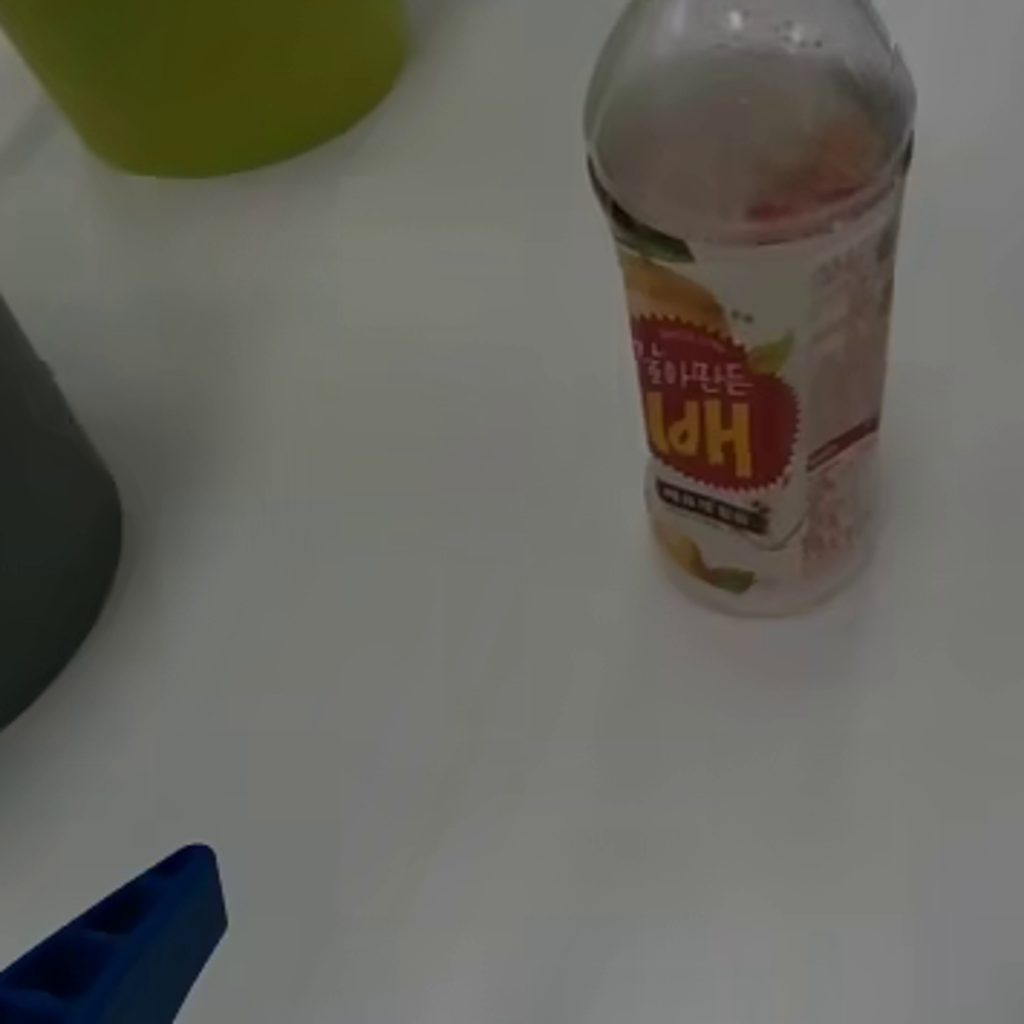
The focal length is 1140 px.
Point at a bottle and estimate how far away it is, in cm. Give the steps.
Pixel: (745, 188)
Endpoints: (589, 177), (907, 177)
Apparent span = 907 - 589 = 318 px
Actual span ≈ 6.4 cm
Depth = focal length · actual span / apparent span = 1140 · 6.4 / 318 = 22.9 cm
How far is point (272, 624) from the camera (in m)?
0.347
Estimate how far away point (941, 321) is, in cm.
39.1
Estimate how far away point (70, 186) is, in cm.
48.6
